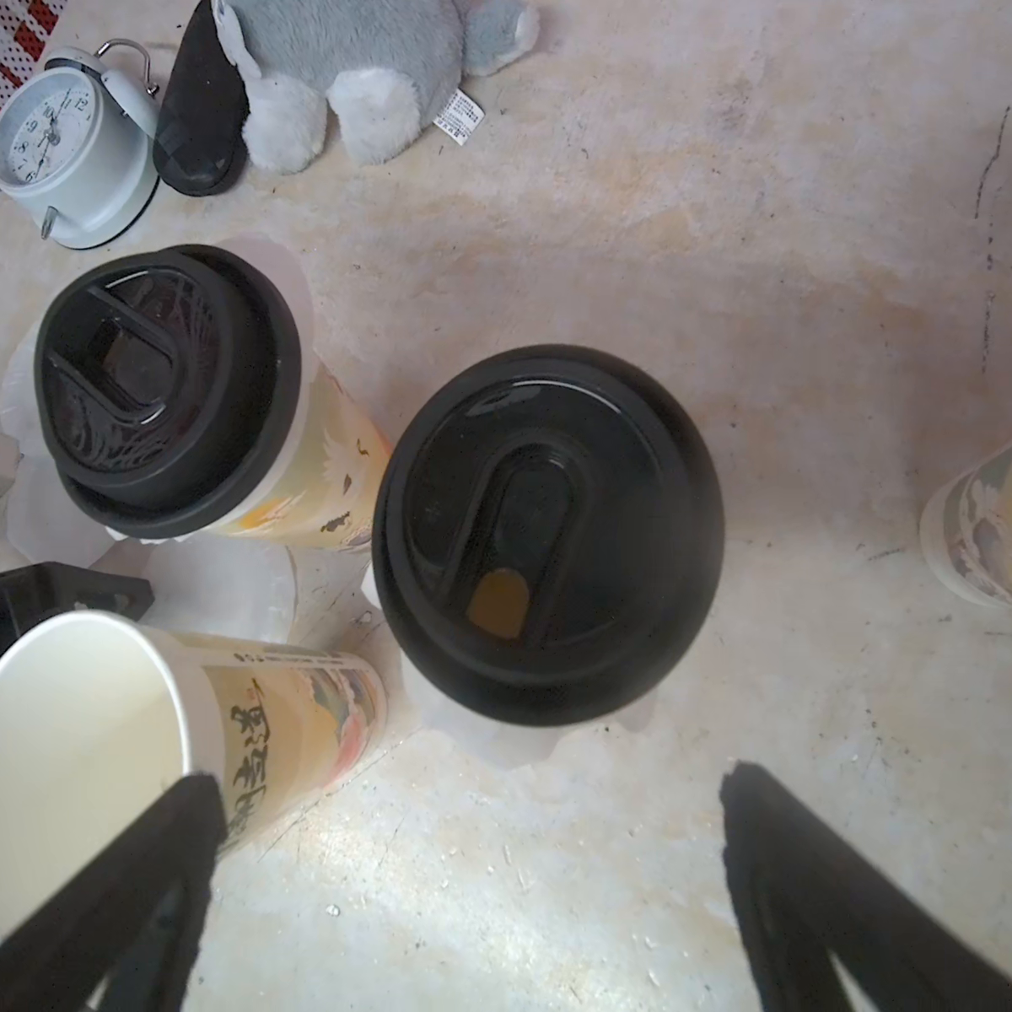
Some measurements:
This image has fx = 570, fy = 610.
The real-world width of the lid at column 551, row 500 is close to 8 cm.
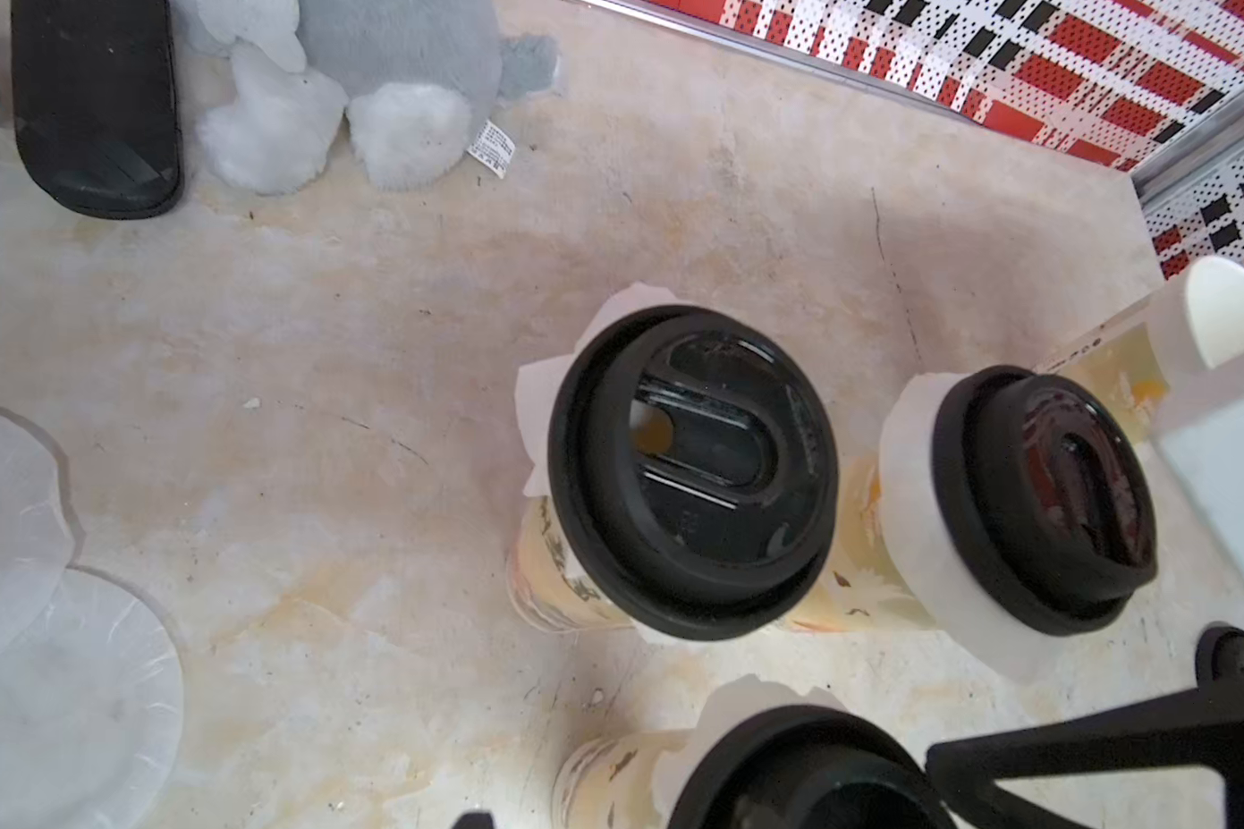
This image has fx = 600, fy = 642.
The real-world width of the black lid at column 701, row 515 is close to 8 cm.
